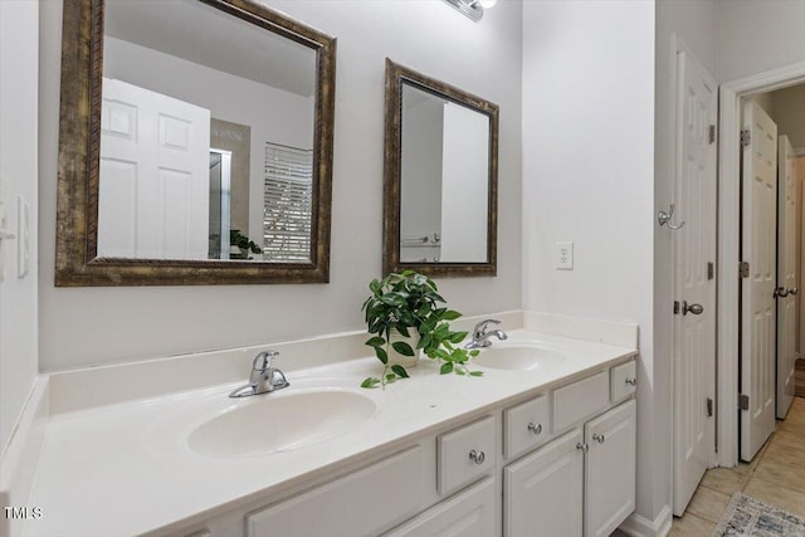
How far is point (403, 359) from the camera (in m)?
1.27
